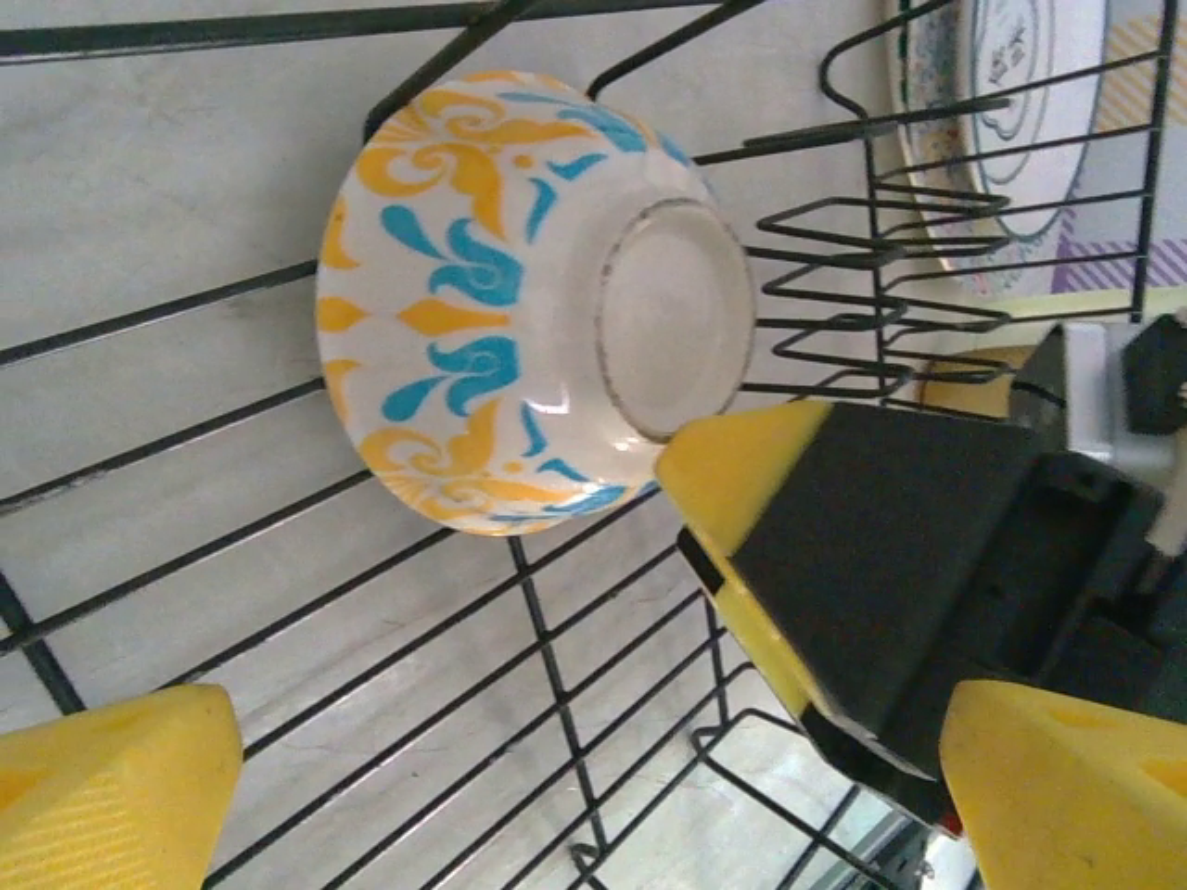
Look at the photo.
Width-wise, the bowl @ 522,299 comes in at 9.8cm.
